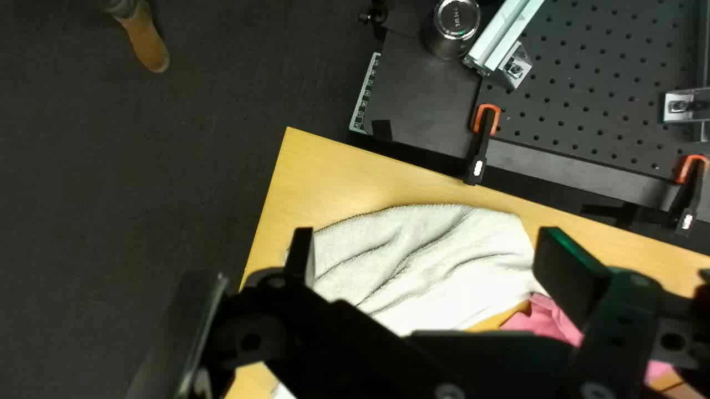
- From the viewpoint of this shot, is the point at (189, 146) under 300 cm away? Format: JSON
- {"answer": true}
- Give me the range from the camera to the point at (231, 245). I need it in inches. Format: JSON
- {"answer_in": 57.0}
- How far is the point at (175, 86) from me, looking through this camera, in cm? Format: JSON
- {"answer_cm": 144.4}
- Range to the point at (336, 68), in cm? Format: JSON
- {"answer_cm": 140.9}
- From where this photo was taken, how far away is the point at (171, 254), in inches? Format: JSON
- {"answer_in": 57.6}
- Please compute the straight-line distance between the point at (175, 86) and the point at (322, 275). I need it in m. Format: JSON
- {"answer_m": 1.162}
